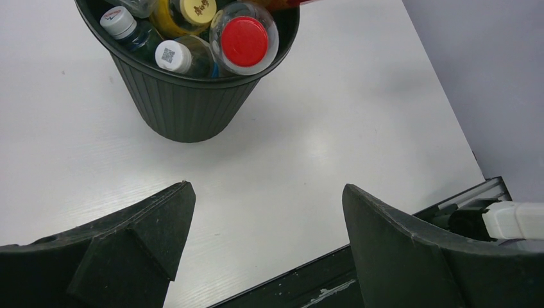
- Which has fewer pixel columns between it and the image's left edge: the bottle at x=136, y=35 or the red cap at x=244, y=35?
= the bottle
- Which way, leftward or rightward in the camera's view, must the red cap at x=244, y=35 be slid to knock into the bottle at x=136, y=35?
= leftward
